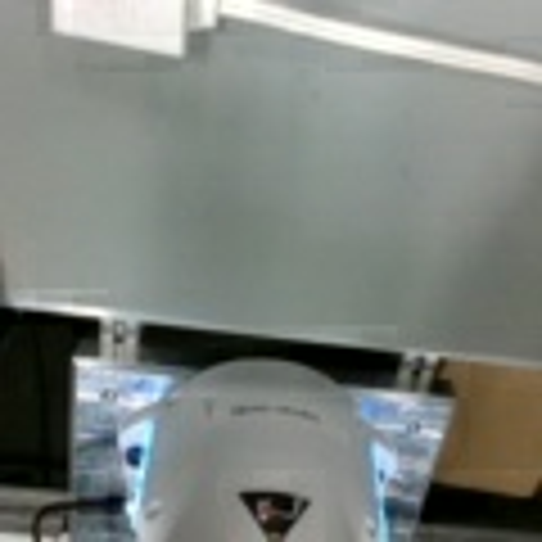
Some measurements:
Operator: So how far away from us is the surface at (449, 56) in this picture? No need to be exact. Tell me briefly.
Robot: The surface at (449, 56) appears at a camera distance of 0.24m.
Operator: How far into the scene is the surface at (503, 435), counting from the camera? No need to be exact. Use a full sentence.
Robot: The distance between the lens and the surface at (503, 435) is 1.15m.
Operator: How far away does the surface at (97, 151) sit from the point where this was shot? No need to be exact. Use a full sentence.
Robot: From where the picture was taken, the surface at (97, 151) is about 0.26m away.
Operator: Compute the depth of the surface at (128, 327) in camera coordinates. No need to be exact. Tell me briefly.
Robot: Measured from the camera, the surface at (128, 327) is 0.45m away.
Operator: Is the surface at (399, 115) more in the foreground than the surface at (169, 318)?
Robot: Yes
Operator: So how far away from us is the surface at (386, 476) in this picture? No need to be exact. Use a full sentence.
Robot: The photo places the surface at (386, 476) at a depth of 0.48m.
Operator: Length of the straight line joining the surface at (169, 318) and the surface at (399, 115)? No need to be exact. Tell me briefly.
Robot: Straight-line distance, the surface at (169, 318) to the surface at (399, 115): 0.13m.
